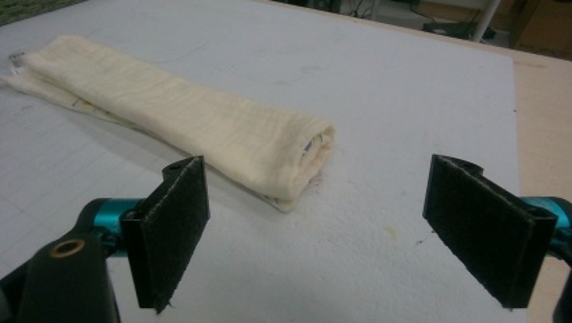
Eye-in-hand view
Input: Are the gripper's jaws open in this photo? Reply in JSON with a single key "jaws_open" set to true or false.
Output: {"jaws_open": true}
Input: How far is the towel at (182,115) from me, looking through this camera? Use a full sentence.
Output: The towel at (182,115) sits 21.5 cm from the camera.
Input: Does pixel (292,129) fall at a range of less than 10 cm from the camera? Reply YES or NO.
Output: NO
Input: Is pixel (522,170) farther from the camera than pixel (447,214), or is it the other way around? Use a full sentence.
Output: Of pixel (522,170) and pixel (447,214), the camera is farther from pixel (522,170).
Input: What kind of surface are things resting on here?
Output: They are on a flat, whitish surface that looks like a covered tabletop.
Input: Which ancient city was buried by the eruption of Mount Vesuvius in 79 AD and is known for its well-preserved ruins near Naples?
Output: Pompeii was buried by that eruption.
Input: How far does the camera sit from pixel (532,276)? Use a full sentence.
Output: The distance between the lens and pixel (532,276) is 6.6 cm.
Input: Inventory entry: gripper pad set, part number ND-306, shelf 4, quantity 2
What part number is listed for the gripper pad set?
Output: The part number listed is ND-306.
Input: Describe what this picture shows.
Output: A cream-coloured cloth, folded into a long strip, lies on a pale surface in front of the two black jaws of a gripper.
